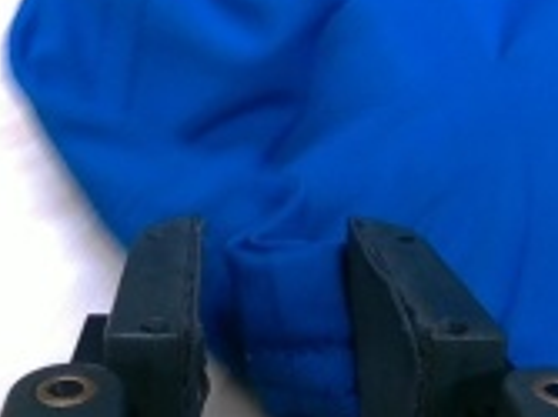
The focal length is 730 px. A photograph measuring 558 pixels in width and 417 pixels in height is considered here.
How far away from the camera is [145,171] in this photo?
115 millimetres

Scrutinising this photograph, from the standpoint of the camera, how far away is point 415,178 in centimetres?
11.8

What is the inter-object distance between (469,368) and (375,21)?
0.086 m

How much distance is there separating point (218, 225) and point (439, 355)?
0.153 ft

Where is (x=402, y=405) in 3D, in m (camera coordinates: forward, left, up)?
(0.079, -0.013, -0.021)

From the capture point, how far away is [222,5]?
0.139 metres

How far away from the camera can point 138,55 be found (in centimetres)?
12.7

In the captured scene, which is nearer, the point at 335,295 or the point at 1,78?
the point at 335,295

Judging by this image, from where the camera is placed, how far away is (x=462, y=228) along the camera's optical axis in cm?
11.4

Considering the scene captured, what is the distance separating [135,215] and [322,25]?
0.057m

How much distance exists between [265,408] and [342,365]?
12 mm

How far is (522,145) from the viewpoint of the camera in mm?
125

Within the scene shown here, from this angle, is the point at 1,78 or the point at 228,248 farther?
the point at 1,78

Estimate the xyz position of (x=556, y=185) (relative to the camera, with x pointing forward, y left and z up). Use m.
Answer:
(0.120, -0.044, 0.004)

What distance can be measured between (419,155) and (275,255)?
33 millimetres

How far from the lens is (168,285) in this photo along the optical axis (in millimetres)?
83

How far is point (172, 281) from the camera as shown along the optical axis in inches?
3.30

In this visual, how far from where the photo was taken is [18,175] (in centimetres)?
12.9

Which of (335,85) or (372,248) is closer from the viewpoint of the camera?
(372,248)

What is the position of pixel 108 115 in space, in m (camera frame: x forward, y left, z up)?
(0.121, 0.029, 0.016)

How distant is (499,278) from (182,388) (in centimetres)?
5.5
